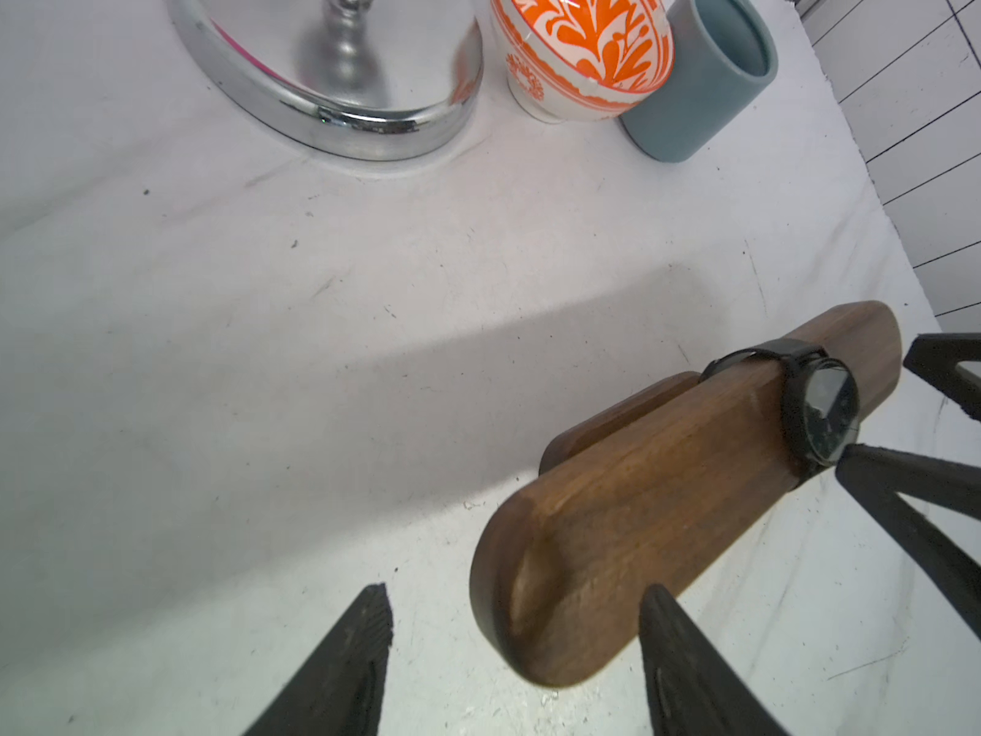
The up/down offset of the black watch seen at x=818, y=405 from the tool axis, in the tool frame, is 0.005m up.
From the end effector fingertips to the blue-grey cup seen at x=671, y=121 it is 0.290m.
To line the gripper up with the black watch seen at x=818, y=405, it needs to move 0.120m to the right.
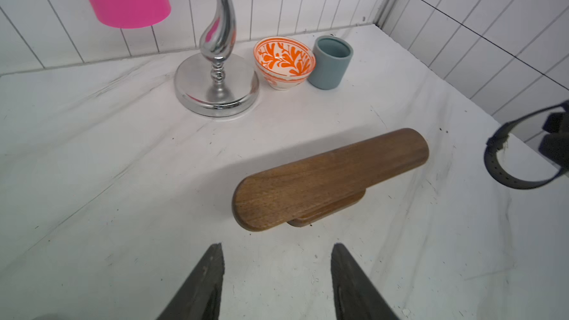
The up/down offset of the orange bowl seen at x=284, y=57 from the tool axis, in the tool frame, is 0.017m up.
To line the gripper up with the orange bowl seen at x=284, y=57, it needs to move 0.024m to the right.
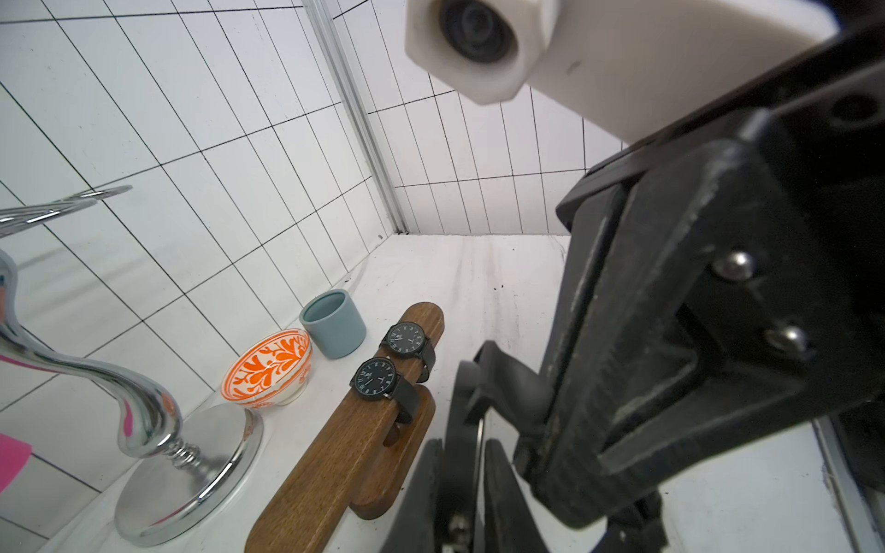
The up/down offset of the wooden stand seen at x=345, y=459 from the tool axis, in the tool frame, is 0.137m down.
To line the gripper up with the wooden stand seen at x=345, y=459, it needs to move 0.086m to the left.
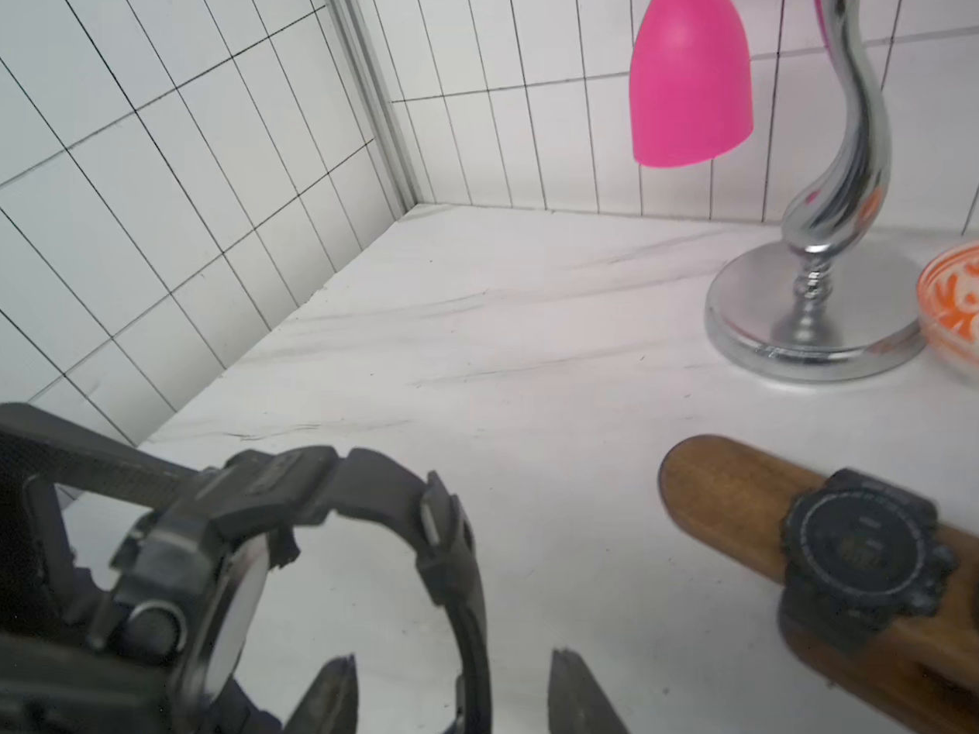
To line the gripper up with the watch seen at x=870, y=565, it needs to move 0.163m to the right.
